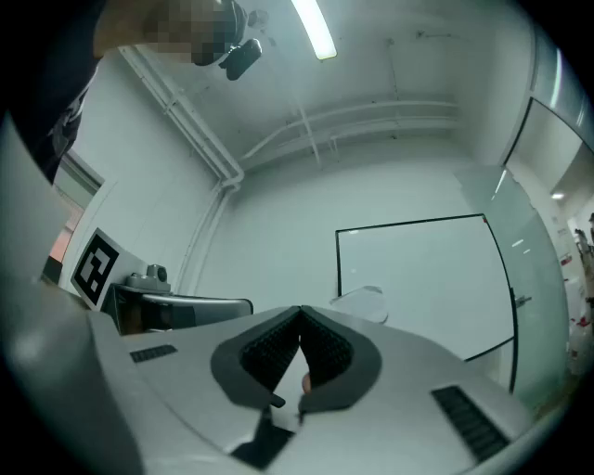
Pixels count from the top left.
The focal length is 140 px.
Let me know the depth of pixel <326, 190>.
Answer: About 1.8 metres
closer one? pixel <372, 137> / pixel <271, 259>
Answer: Pixel <271, 259>
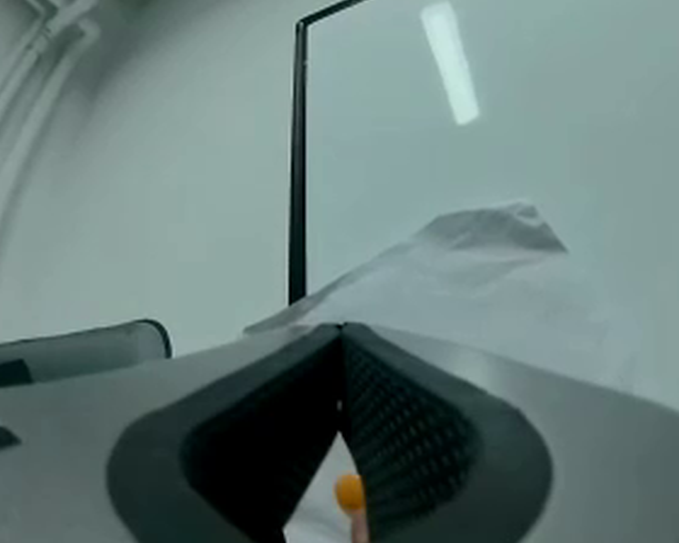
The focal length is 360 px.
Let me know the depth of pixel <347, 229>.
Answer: About 0.4 metres
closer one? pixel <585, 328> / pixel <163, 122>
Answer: Pixel <585, 328>
